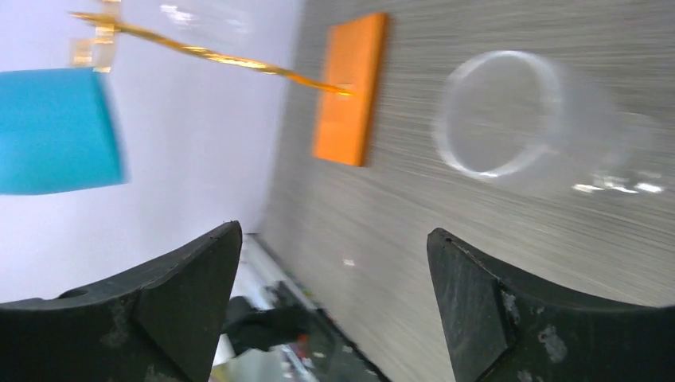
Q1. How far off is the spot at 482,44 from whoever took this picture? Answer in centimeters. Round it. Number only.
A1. 36

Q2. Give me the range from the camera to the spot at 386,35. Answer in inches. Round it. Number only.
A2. 19

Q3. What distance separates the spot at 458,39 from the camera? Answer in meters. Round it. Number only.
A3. 0.38

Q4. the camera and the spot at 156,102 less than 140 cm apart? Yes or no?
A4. yes

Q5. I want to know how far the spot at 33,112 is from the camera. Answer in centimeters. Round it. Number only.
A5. 21

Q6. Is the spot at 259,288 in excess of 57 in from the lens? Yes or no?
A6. no

